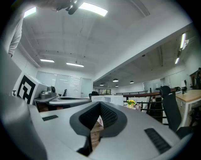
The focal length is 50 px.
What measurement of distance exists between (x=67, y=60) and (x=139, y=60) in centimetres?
581.2

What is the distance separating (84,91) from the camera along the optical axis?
3.935 m

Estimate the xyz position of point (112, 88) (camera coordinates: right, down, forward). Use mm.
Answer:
(1640, 1362, 6752)

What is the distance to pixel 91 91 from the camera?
4206 mm

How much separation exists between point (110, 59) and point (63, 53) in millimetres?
3455

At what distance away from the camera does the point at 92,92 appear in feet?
6.913

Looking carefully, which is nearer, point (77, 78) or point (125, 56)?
point (125, 56)

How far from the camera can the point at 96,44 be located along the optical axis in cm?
240.8

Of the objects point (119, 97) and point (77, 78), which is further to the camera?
point (77, 78)

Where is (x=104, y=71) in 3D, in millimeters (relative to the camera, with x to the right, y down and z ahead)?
(206, -528, 2862)

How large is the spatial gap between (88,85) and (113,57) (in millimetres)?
3134

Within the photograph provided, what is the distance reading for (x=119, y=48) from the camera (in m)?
1.733

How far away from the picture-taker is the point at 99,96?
1130 mm

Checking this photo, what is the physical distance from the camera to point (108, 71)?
2.482 metres

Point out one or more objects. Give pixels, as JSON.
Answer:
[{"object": "microwave", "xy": [110, 99]}]

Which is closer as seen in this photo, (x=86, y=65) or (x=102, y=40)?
(x=102, y=40)

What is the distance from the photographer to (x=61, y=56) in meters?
2.923

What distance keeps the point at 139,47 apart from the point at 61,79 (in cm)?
508.0
